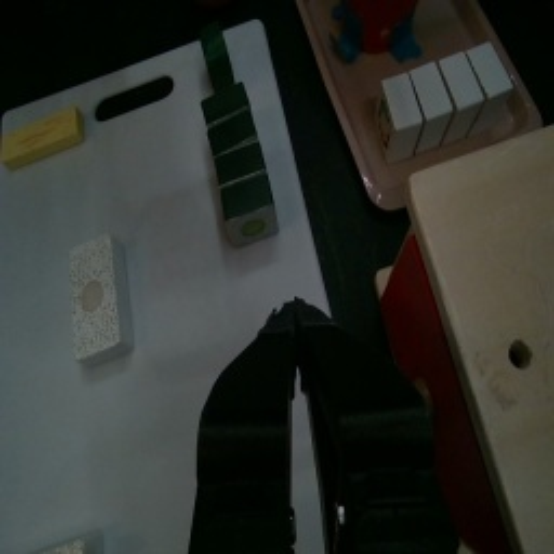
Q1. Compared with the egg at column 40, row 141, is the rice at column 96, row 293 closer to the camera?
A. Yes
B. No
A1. A

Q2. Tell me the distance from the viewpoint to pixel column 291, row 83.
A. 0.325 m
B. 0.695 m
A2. A

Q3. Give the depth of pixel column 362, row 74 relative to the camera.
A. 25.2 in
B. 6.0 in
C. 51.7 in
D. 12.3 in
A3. D

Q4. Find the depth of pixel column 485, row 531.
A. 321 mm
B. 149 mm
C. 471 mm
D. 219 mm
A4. B

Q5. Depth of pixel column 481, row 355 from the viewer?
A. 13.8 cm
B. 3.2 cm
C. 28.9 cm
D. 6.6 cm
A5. A

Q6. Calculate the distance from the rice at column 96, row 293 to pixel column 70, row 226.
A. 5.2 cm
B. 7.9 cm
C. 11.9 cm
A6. B

